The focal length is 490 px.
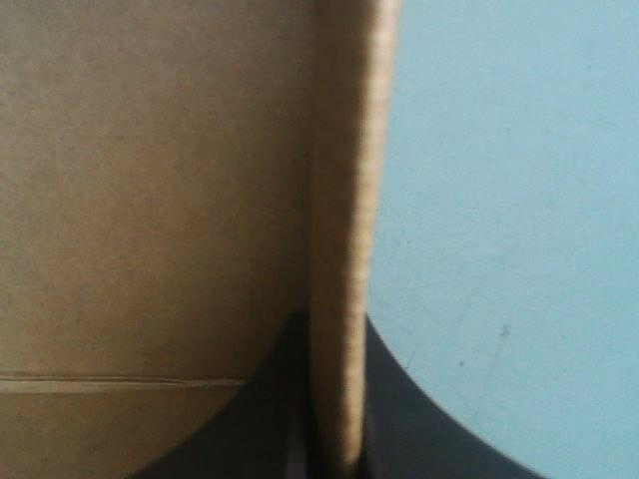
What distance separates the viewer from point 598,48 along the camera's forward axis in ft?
1.27

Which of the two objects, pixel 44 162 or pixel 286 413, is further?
pixel 44 162

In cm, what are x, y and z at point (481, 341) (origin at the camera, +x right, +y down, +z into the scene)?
(11.0, 8.5, 33.5)

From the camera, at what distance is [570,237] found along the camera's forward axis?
0.36m

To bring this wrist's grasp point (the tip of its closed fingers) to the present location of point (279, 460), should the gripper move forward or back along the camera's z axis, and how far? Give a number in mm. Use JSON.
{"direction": "back", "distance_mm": 59}

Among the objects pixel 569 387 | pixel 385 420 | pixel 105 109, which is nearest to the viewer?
pixel 385 420

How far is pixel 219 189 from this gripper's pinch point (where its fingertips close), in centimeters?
7.3

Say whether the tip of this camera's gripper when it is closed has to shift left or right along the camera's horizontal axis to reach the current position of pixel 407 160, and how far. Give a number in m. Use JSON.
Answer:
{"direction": "right", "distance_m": 0.062}

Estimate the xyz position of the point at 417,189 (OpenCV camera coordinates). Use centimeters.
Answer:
(7.0, -1.9, 34.9)

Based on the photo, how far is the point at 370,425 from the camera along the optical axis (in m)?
0.07

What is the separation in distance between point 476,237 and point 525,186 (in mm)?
55

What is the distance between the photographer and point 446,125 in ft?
1.18

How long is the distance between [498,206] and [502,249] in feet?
0.10

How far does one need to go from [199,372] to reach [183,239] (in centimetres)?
5.2

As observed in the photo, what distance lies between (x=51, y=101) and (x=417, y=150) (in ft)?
0.81

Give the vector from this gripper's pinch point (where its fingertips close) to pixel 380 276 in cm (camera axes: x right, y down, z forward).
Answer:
(4.1, 0.9, 21.2)

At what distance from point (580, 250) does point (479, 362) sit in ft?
0.36

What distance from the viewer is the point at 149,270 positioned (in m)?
0.18

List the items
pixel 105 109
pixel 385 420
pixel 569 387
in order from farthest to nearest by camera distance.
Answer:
1. pixel 569 387
2. pixel 105 109
3. pixel 385 420

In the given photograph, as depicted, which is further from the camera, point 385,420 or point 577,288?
point 577,288

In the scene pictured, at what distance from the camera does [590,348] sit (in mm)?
344

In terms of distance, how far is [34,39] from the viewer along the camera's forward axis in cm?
15.9

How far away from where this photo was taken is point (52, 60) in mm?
161

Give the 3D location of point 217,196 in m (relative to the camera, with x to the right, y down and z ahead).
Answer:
(-0.035, -0.007, 0.171)

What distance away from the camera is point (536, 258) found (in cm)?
35.1

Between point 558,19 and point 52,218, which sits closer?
point 52,218

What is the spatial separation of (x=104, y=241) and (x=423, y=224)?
0.23 meters
